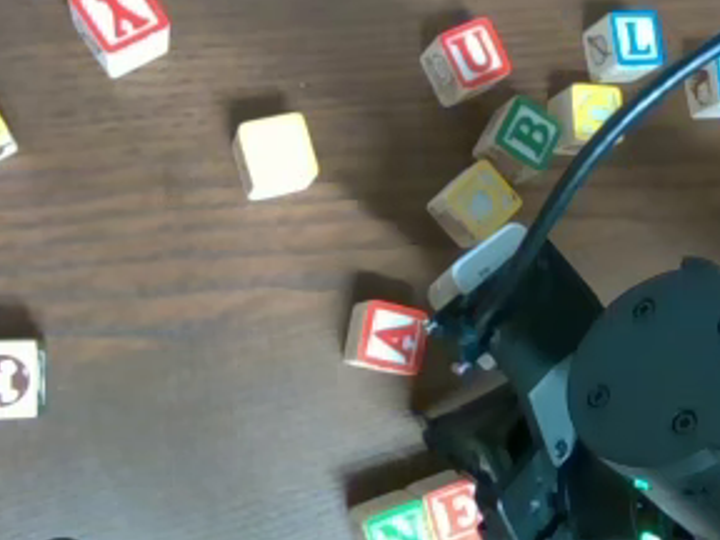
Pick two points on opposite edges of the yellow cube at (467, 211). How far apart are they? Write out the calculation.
Real span: about 3.8 cm
Opposite edges: (445, 230), (504, 180)
Span in pixels = sqrt((504 - 445)^2 + (230 - 180)^2) = 77 px
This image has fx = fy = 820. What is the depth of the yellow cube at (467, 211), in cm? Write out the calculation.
Distance from the camera = focal length * real span / span in pixels = 820 * 3.8 / 77 = 40.5 cm
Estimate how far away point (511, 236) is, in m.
0.31
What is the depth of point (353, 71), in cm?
41.1
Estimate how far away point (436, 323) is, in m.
0.29
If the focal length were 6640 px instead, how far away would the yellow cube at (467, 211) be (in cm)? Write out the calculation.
Distance from the camera = focal length * real span / span in pixels = 6640 * 3.8 / 77 = 327.7 cm
